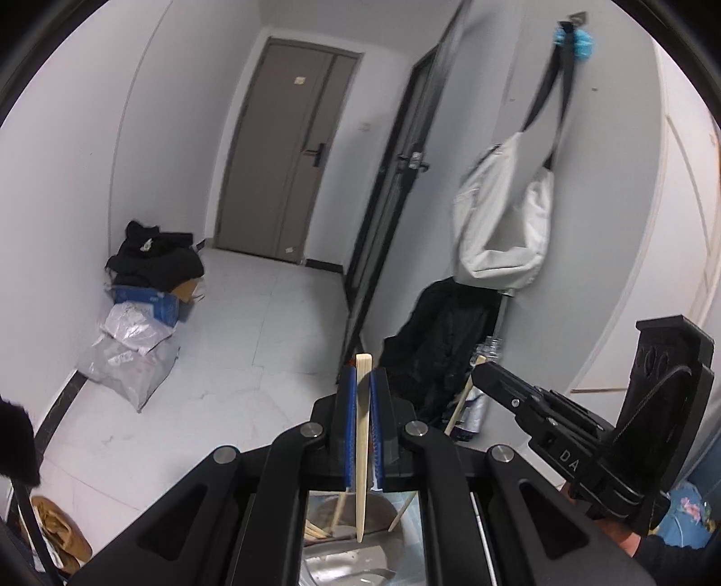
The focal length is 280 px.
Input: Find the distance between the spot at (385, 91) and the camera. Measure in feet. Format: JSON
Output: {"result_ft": 6.0}
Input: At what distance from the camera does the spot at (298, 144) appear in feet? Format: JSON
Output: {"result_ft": 6.5}
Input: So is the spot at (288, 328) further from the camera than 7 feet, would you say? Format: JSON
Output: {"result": false}
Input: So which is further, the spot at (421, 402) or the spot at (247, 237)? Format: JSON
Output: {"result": "spot at (247, 237)"}
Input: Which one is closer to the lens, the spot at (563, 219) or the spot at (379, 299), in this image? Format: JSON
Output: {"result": "spot at (563, 219)"}
